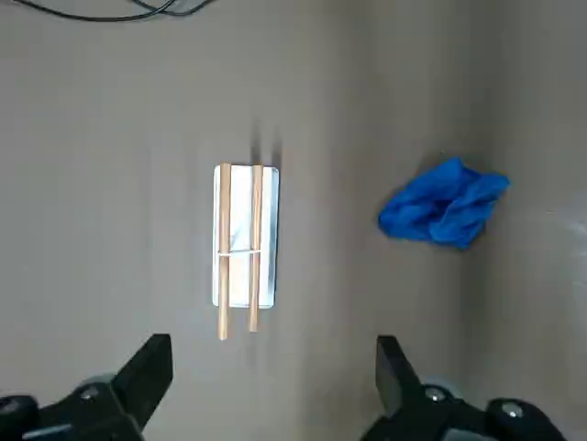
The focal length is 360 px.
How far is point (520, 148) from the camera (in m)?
0.60
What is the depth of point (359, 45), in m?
0.57
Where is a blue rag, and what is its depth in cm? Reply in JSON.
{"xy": [445, 206], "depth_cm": 60.4}
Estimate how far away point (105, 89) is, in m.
0.57
